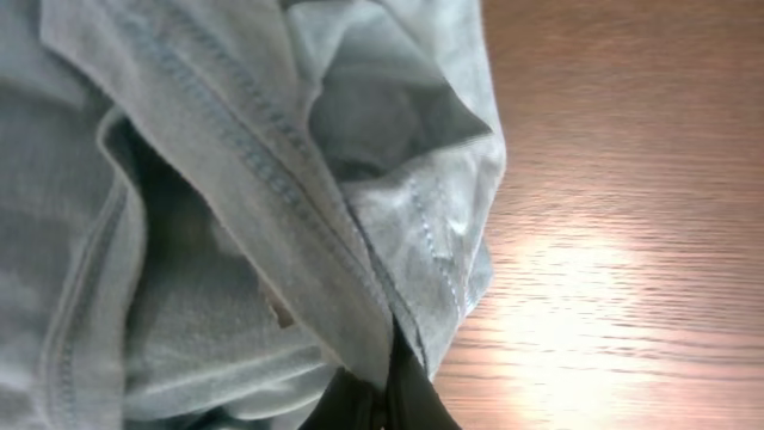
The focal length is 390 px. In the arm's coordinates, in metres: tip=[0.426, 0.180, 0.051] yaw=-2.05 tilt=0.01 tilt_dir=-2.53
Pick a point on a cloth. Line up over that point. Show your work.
Cloth: at (253, 142)
Where the gripper would land: (377, 242)
Error right in the image ≈ -0.032 m
Error up in the image ≈ 0.045 m
Image right, in the arm's axes = (cos(yaw), sin(yaw)) = (cos(-2.05), sin(-2.05)) = (-0.461, -0.887)
Image up, in the arm's axes = (-sin(yaw), cos(yaw)) = (0.887, -0.461)
Move = error right × image right + error up × image up = -0.032 × (-0.461, -0.887) + 0.045 × (0.887, -0.461) = (0.055, 0.008) m
Goal = tip + move = (0.426, 0.180) + (0.055, 0.008) = (0.481, 0.188) m
Length of the move = √(0.055² + 0.008²) = 0.056 m
Lined up before moving (within 0.02 m)? 0.056 ≥ 0.02, so no
